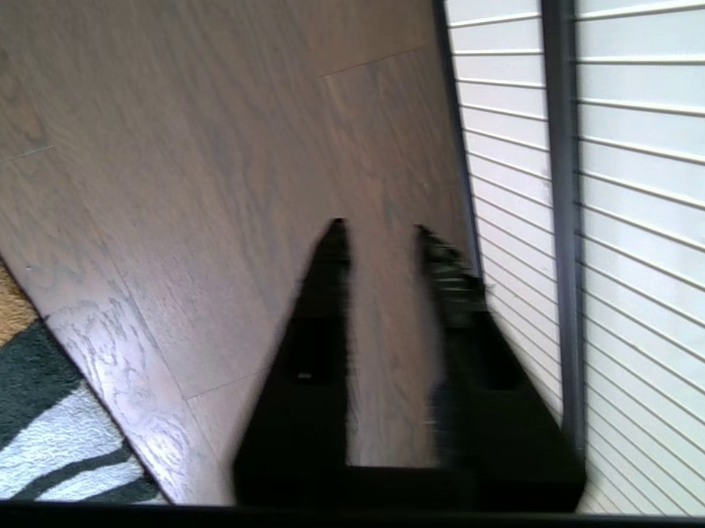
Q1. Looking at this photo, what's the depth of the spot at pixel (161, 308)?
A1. 0.517 m

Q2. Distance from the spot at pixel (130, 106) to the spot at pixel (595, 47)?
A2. 0.389 m

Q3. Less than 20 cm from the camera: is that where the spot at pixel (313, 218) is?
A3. no

